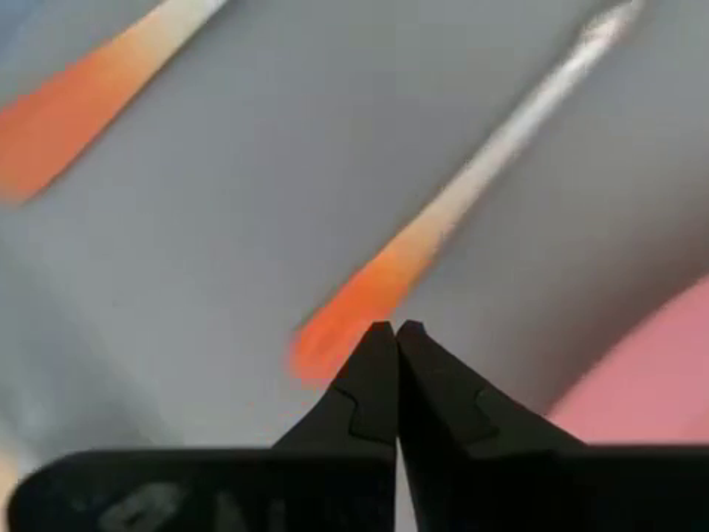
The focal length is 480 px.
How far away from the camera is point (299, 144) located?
0.364ft

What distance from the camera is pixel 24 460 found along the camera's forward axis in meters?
0.16

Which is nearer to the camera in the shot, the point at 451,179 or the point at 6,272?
the point at 451,179

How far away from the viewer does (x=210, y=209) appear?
0.12 m

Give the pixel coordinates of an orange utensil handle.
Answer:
(364, 309)

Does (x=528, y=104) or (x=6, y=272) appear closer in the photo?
(x=528, y=104)

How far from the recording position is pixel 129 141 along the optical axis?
116mm

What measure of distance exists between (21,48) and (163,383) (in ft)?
0.31

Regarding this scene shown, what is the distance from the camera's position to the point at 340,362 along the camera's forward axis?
0.422 ft

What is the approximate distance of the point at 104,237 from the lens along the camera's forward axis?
0.413 ft

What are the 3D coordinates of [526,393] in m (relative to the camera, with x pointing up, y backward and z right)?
(-0.033, -0.124, 0.044)

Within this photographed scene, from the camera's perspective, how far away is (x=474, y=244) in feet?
0.37

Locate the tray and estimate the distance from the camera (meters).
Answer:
[245,207], 0.118 meters

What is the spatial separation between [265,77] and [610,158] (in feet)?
0.26

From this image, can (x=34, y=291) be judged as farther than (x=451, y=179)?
Yes

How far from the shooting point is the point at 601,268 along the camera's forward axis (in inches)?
4.39

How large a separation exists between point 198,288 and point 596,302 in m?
0.10

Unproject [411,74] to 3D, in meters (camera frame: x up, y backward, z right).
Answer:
(0.041, -0.103, 0.012)

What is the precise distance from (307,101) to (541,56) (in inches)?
1.97
